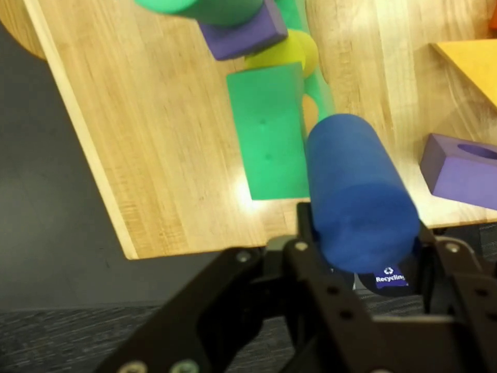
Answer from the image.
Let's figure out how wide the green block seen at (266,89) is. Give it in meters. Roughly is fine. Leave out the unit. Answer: 0.04
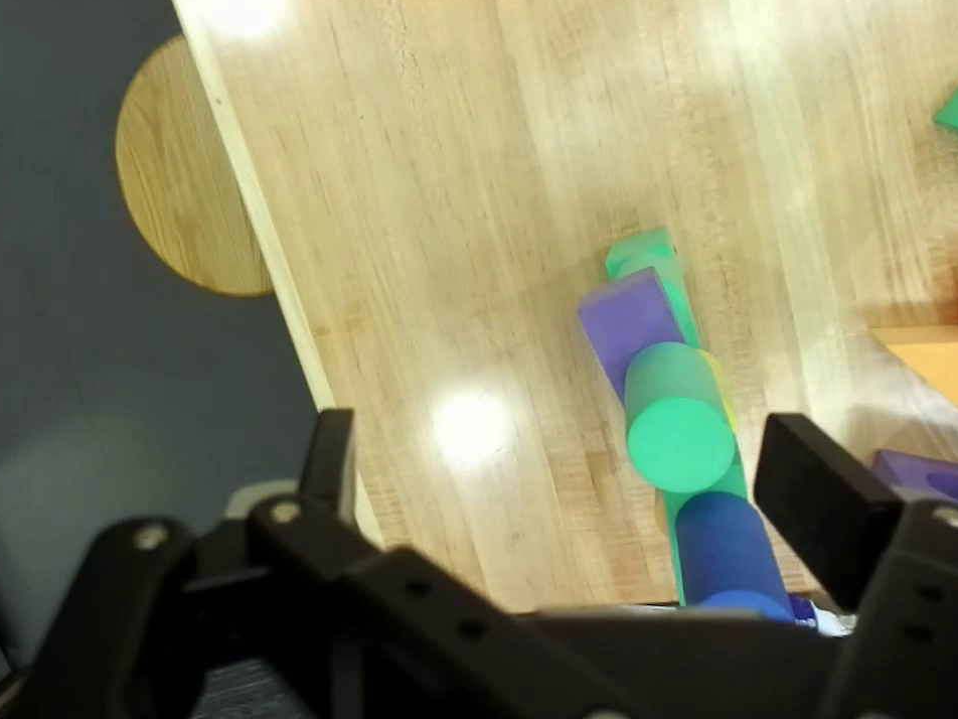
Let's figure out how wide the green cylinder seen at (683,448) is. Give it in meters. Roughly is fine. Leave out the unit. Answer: 0.04
